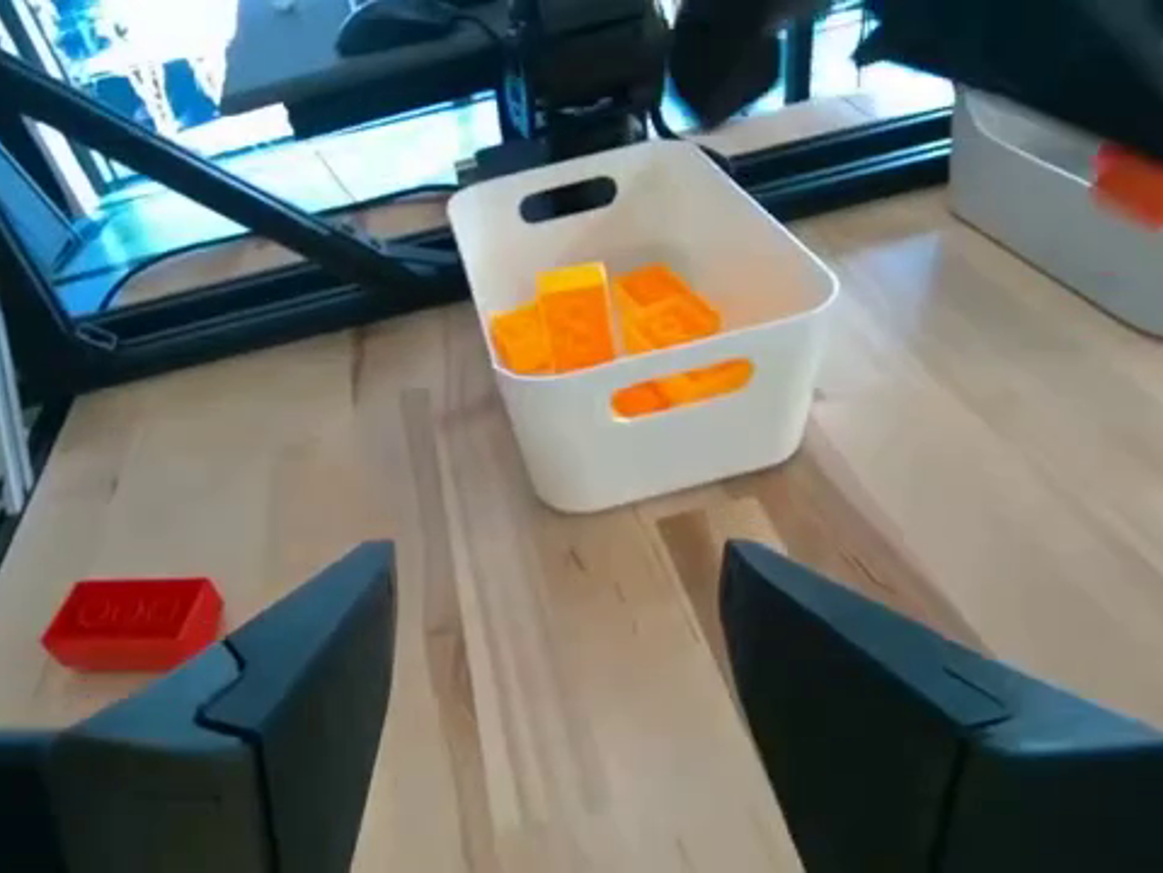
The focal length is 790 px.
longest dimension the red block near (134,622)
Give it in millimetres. Looks like 69 mm.
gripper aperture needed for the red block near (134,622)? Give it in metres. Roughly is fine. Best guess: 0.04 m.
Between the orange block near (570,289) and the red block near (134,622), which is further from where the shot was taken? Probably the orange block.
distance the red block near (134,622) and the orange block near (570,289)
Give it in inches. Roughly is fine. The distance is about 9 in.
